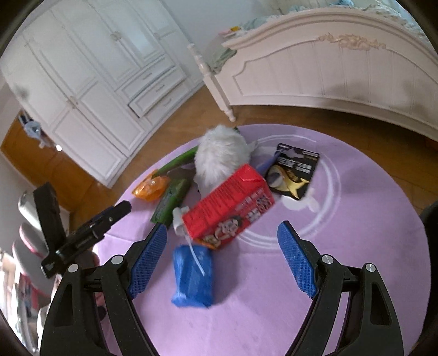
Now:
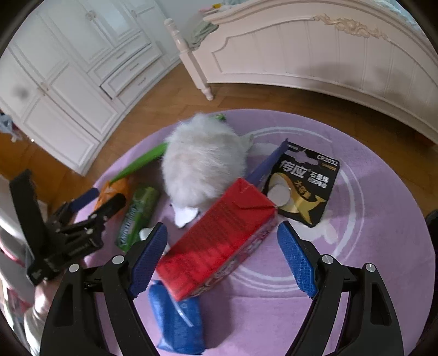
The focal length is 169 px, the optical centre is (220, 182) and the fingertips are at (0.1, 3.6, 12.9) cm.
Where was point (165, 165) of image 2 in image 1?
[197, 156]
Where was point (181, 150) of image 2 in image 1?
[208, 145]
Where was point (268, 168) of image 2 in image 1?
[269, 164]
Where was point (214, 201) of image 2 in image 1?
[227, 176]
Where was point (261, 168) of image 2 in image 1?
[264, 163]
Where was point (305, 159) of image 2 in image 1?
[294, 154]
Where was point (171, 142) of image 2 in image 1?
[201, 141]
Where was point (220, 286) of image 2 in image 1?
[230, 246]
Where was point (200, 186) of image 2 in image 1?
[219, 167]
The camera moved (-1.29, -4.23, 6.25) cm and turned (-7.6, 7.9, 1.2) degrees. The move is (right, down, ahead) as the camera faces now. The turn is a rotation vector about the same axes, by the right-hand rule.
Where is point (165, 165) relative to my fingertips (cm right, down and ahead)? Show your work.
Same point in image 1: (197, 156)
Lens distortion: small
Without the rotation = (197, 156) rotated by (7.6, -7.9, -1.2) degrees = (171, 132)
Disparity in y = 132 − 165 = -33 px
Pixels from centre = 132 − 182 = -50 px
Depth = (focal length × move down − pixels from centre × move ahead) ÷ disparity = (169 × (-4.23) − (-50) × 6.25) ÷ (-33) = (-714.87 − (-312.5)) ÷ (-33) = -402.37 ÷ (-33) = 12.2 cm
Right of the camera = (x − centre x) × depth ÷ focal length = (165 − 220) × 12.2 ÷ 169 = -4.0 cm
Down from the camera = (y − centre y) × depth ÷ focal length = (165 − 182) × 12.2 ÷ 169 = -1.2 cm
From the fingertips = (right, down, depth) − fingertips = (-4.0, -1.2, 12.2) − (0.1, 3.6, 12.9) = (-4.1, -4.8, -0.7) cm
Would closing now pinch that exact spot? no
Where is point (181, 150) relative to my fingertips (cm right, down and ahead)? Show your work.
Same point in image 1: (208, 145)
Lens distortion: small
Without the rotation = (208, 145) rotated by (7.6, -7.9, -1.2) degrees = (182, 120)
Disparity in y = 120 − 150 = -30 px
Pixels from centre = 120 − 182 = -62 px
Depth = (focal length × move down − pixels from centre × move ahead) ÷ disparity = (169 × (-4.23) − (-62) × 6.25) ÷ (-30) = (-714.87 − (-387.5)) ÷ (-30) = -327.37 ÷ (-30) = 10.9 cm
Right of the camera ≈ -2.6 cm
Down from the camera ≈ -2.2 cm
From the fingertips = (right, down, depth) − fingertips = (-2.6, -2.2, 10.9) − (0.1, 3.6, 12.9) = (-2.7, -5.8, -2.0) cm
Would closing now pinch that exact spot? no
